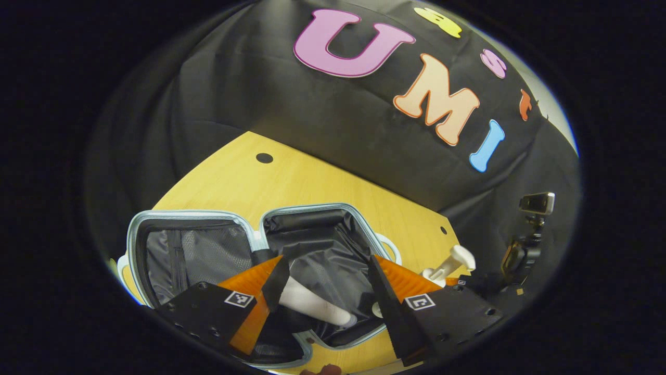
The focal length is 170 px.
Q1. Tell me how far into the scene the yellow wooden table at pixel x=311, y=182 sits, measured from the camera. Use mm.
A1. Around 509mm.

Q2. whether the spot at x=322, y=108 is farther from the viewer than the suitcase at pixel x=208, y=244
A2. Yes.

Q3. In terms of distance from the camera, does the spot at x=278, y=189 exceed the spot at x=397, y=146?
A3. No.

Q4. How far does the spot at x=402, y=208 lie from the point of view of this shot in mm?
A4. Approximately 640mm.

